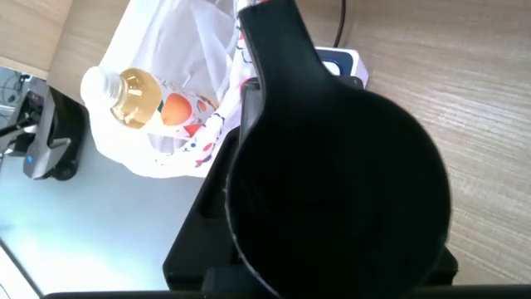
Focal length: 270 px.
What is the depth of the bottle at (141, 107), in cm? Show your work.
Actual size: about 6.0 cm
Edges: (133, 128), (155, 78)
Size in the image = sqrt((155 - 133)^2 + (128 - 78)^2) = 55 px
Depth = focal length * actual size / size in the image = 270 * 6.0 / 55 = 29.5 cm
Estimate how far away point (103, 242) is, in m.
1.52
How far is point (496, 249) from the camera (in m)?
0.24
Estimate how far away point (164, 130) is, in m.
0.32
